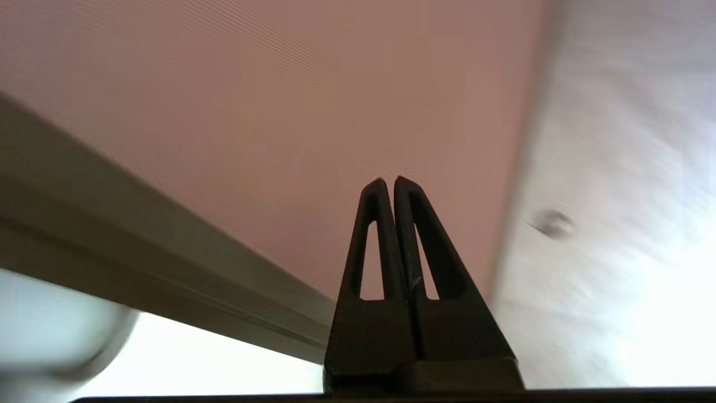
### Is the spot at (580, 85) nearer to the camera than the spot at (638, 274), or the other way round?
The spot at (638, 274).

### The spot at (658, 255) is how far from the camera?
Around 66.0 centimetres.

### How much further from the camera does the spot at (612, 224) appear to be than the spot at (660, 380)?
Around 17.0 centimetres.

### Along the viewing direction, how far away is the spot at (615, 118)?
Around 83.1 centimetres.

### Range to the spot at (632, 84)?
Around 85.3 centimetres.

